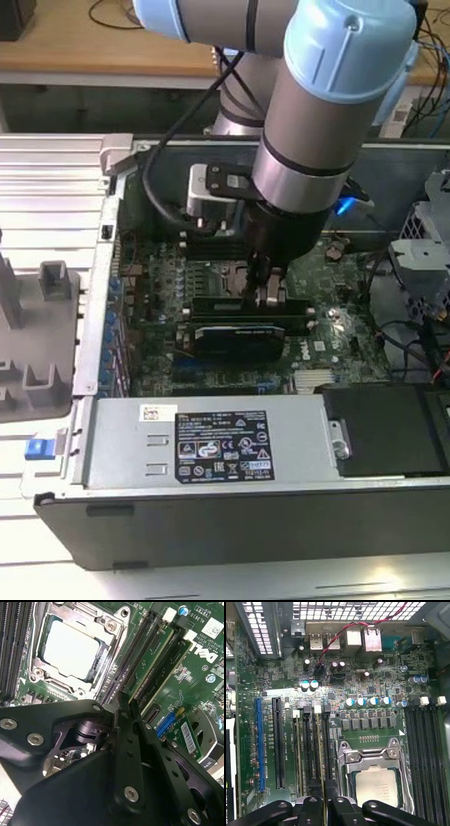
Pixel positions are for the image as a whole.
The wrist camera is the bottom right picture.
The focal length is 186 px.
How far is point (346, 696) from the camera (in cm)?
20.1
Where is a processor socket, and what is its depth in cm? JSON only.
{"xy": [376, 786], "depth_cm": 18.7}
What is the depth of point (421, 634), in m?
0.19
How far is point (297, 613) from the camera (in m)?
0.15
